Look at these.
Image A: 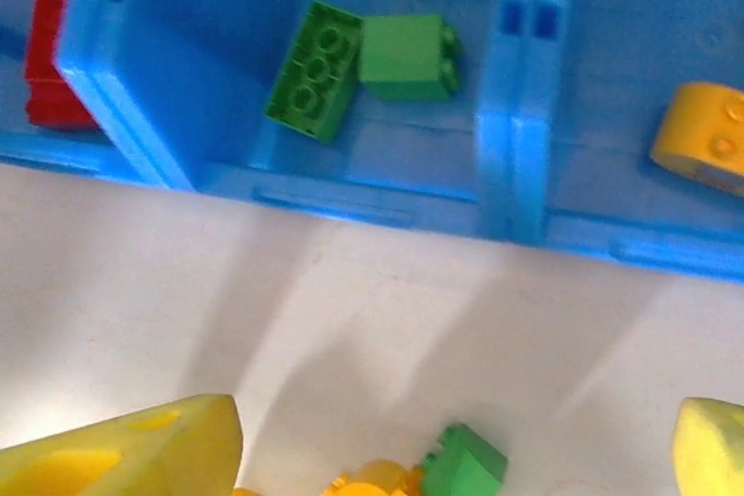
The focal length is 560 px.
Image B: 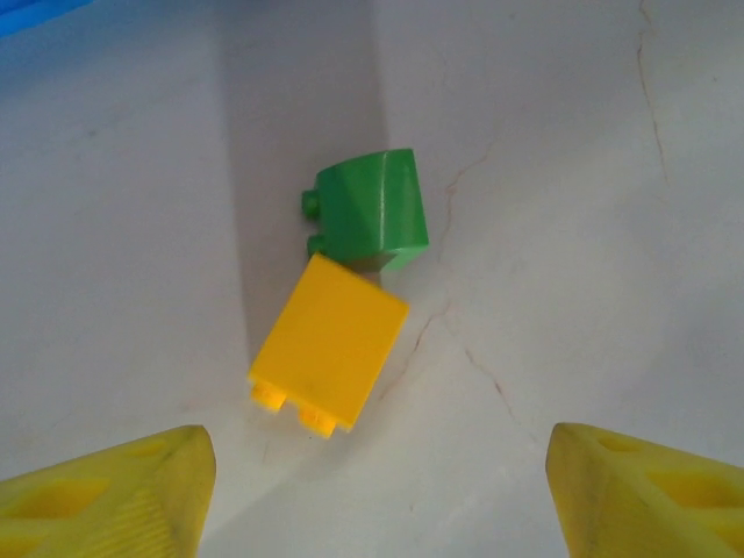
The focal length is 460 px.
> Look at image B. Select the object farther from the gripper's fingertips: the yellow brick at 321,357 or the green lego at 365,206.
the green lego
